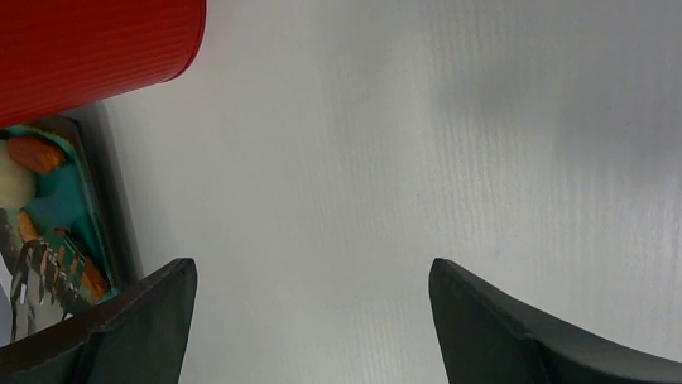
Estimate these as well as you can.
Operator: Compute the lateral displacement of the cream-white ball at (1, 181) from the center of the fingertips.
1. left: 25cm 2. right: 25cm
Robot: 1.
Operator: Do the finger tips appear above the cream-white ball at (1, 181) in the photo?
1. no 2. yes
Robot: 1.
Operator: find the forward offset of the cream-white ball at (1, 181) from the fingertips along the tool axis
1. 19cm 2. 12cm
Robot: 1.
